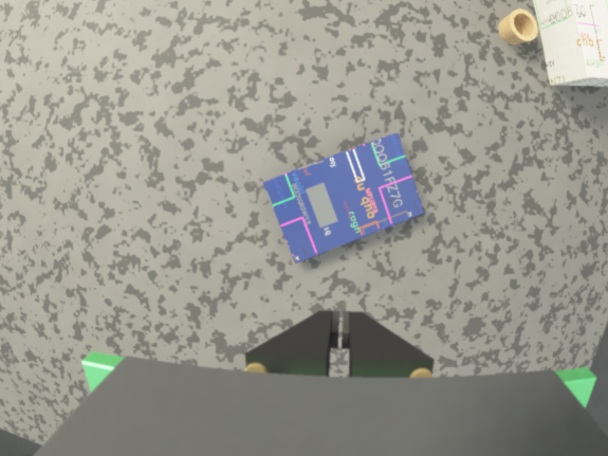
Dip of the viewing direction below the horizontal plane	79 degrees
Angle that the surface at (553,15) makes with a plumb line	0 degrees
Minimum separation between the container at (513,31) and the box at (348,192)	6 inches
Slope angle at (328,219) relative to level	0 degrees
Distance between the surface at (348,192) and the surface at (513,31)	9 inches
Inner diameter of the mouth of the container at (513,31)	1 inch
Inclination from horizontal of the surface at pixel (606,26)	0 degrees
